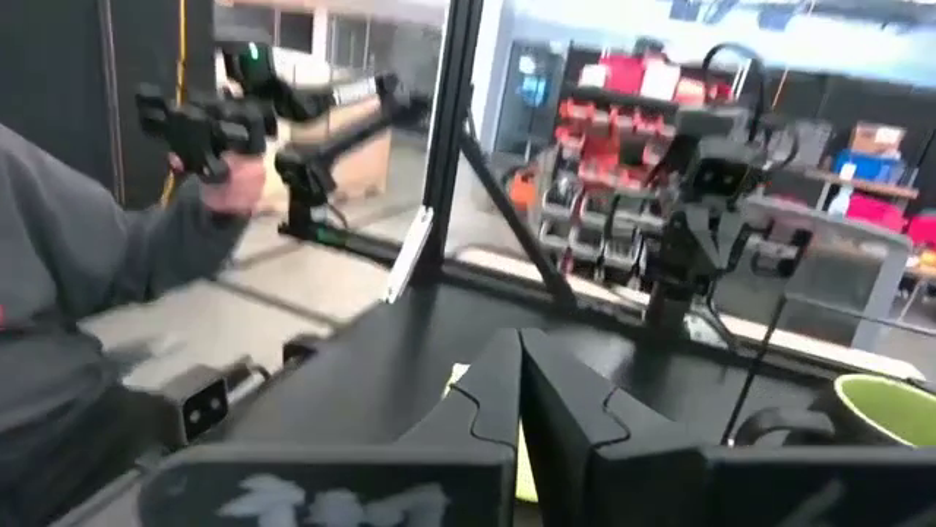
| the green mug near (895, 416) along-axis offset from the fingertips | 0.141 meters. |
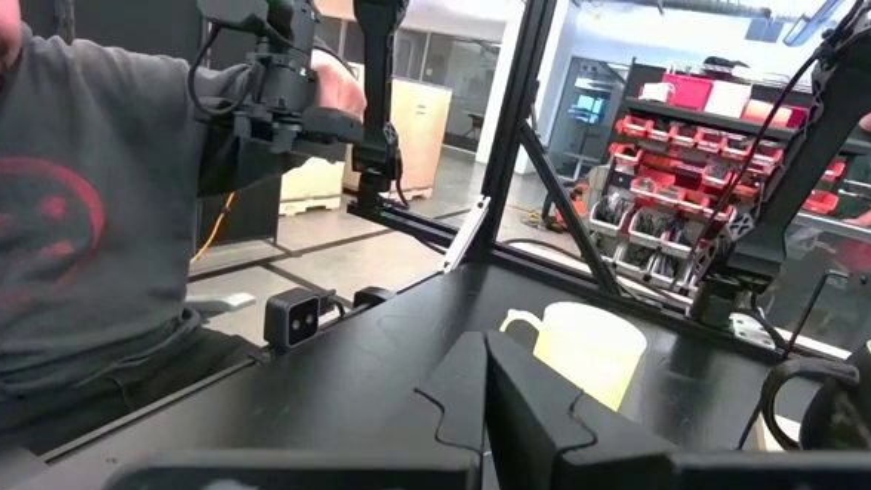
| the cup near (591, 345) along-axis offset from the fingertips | 0.234 meters. |
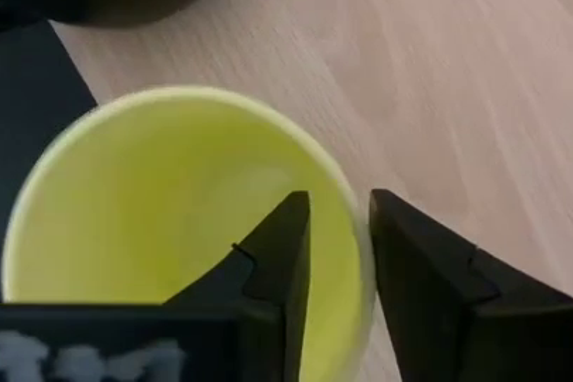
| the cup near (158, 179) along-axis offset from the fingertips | 0.034 meters. |
